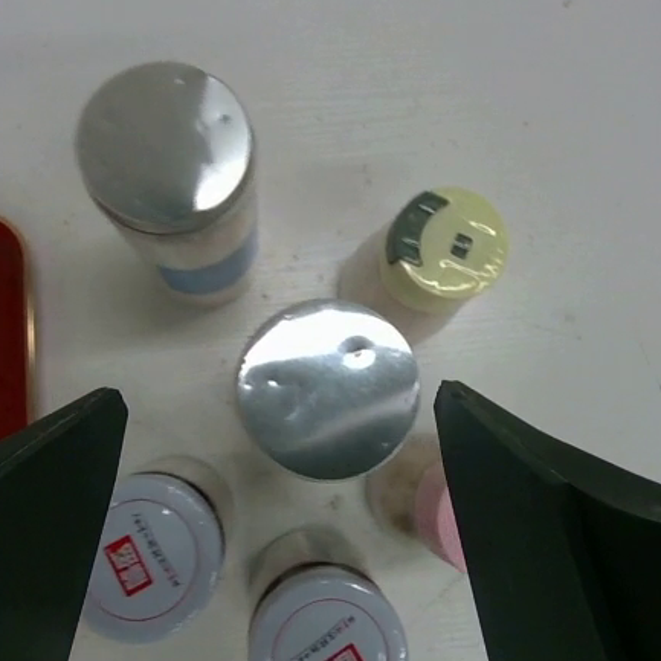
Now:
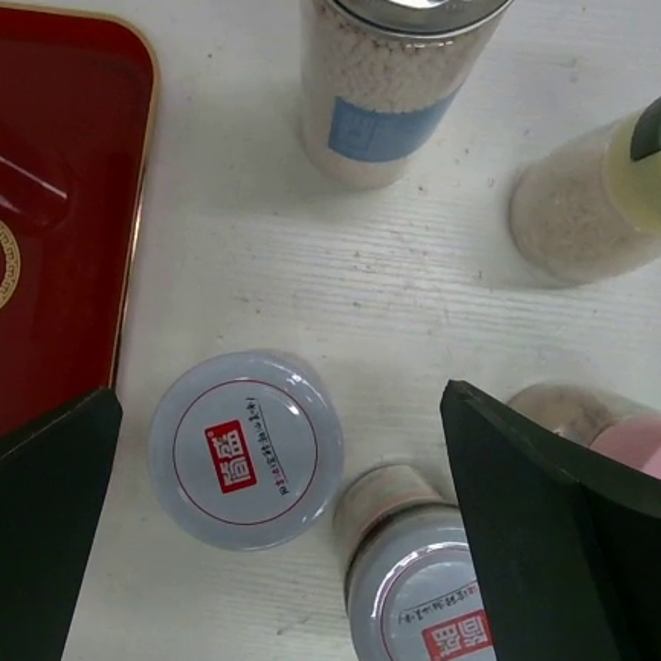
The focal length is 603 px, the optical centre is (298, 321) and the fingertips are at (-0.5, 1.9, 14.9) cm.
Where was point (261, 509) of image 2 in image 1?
[161, 602]
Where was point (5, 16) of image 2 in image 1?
out of view
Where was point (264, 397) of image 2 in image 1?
[146, 511]
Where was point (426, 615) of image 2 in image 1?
[308, 660]
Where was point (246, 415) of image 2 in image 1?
[135, 529]
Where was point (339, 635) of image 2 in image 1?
out of view
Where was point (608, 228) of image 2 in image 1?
[400, 309]
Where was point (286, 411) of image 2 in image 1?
[165, 518]
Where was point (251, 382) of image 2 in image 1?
[132, 501]
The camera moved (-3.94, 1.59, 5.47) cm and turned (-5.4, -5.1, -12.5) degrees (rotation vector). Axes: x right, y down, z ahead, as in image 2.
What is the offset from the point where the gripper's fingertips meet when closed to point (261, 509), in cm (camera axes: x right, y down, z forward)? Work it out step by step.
In image 1: (161, 602)
Lens distortion: small
Without the rotation = (161, 602) rotated by (5.4, 5.1, 12.5) degrees = (172, 503)
Parallax in x = 172 − 261 = -89 px
Pixels from centre = 172 − 298 = -126 px
Depth = (focal length × move right − pixels from centre × move ahead) ÷ parallax = (603 × (-3.94) − (-126) × 5.47) ÷ (-89) = (-2375.82 − (-689.22)) ÷ (-89) = -1686.6 ÷ (-89) = 19.0 cm
Right of the camera = (x − centre x) × depth ÷ focal length = (261 − 298) × 19.0 ÷ 603 = -1.2 cm
Down from the camera = (y − centre y) × depth ÷ focal length = (509 − 321) × 19.0 ÷ 603 = 5.9 cm
From the fingertips = (right, down, depth) − fingertips = (-1.2, 5.9, 19.0) − (-0.5, 1.9, 14.9) = (-0.7, 4.0, 4.1) cm
Between the fingers? no
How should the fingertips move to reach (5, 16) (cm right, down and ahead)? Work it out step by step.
In image 1: out of view, so can't triangulate
Depth ≈ 27.3 cm
Right of the camera ≈ -13.5 cm
Down from the camera ≈ -14.0 cm
From the fingertips = (right, down, depth) − fingertips = (-13.5, -14.0, 27.3) − (-0.5, 1.9, 14.9) = (-13.0, -15.9, 12.4) cm
Between the fingers? no
